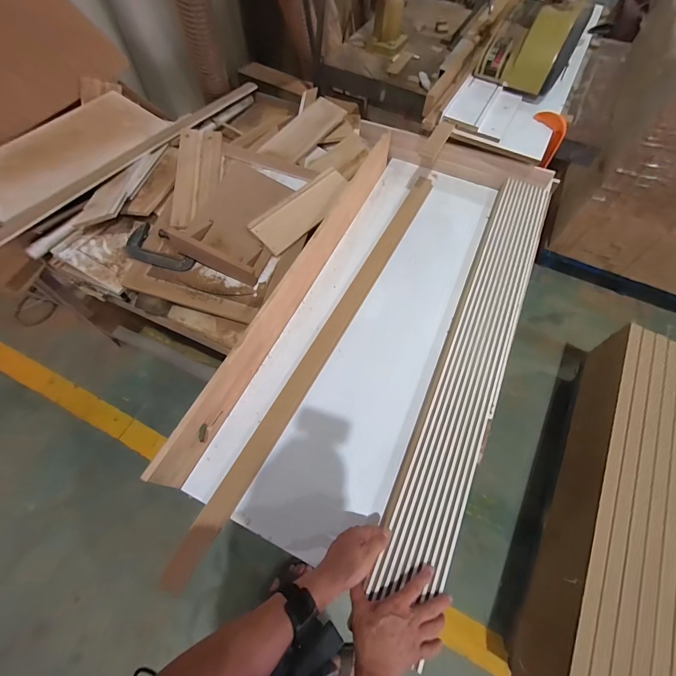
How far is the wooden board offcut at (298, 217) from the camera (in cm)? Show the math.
Opposite edges: (260, 241), (343, 176)
True span: about 29.9 cm
Apparent span = sqrt((343 - 260)^2 + (241 - 176)^2) = 105 px
Focal length: about 340 px
Distance from the camera = focal length * true span / apparent span = 340 * 29.9 / 105 = 96.8 cm
